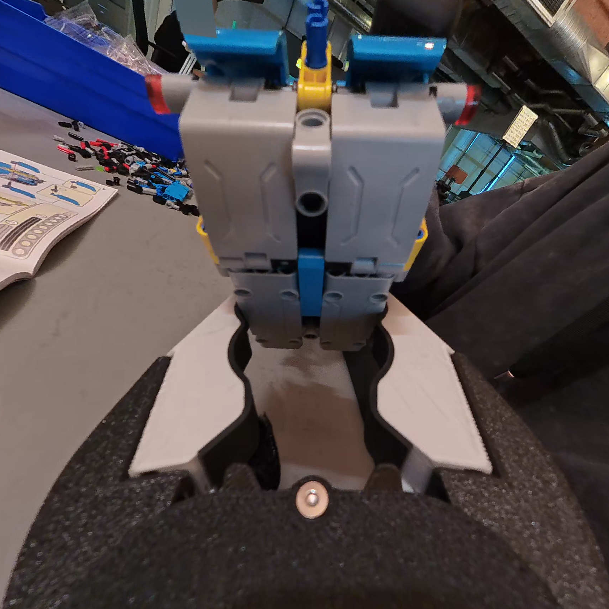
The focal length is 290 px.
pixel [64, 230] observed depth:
24 cm
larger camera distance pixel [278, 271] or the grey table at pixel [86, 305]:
The grey table at pixel [86, 305]
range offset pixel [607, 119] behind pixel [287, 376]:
342 cm
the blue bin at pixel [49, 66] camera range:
43 cm
